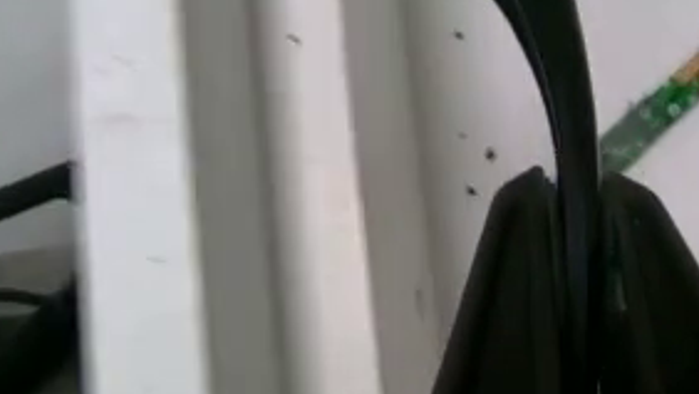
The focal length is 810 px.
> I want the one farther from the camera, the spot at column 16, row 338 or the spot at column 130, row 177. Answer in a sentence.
Comparing the spot at column 16, row 338 with the spot at column 130, row 177, the object at greater depth is the spot at column 16, row 338.
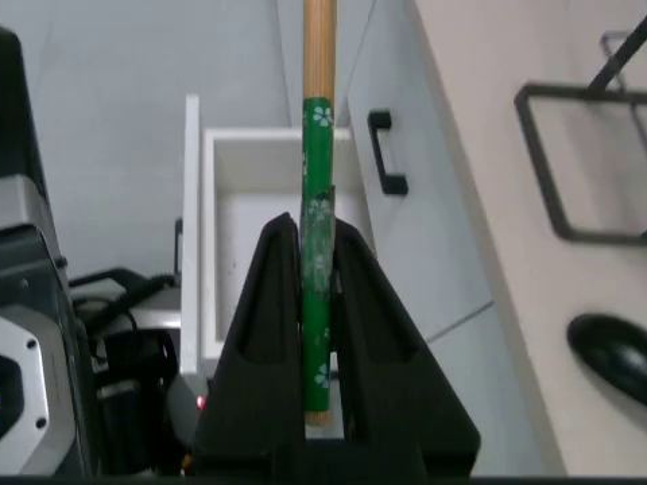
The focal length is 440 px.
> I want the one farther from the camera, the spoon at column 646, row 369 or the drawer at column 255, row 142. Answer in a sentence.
Comparing the spoon at column 646, row 369 with the drawer at column 255, row 142, the object at greater depth is the drawer.
